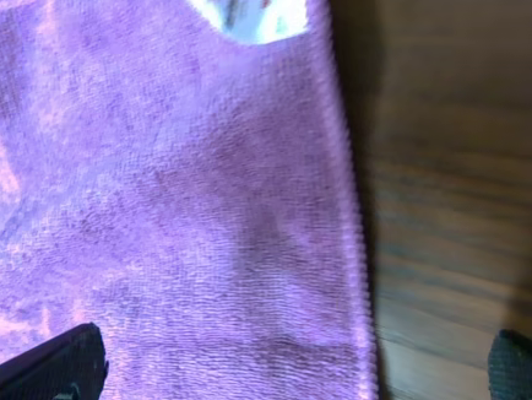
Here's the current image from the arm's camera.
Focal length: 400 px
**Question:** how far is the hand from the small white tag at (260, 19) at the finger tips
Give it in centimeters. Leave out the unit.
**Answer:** 9.0

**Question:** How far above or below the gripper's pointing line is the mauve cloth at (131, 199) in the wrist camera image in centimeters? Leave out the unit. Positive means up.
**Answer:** +2.1

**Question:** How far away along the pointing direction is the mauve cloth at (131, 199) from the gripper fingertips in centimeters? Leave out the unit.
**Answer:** 5.0

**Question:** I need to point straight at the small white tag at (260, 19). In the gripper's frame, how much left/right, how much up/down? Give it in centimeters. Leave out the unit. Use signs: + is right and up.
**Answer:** [-0.9, +7.5]

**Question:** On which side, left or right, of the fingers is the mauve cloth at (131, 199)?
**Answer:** left

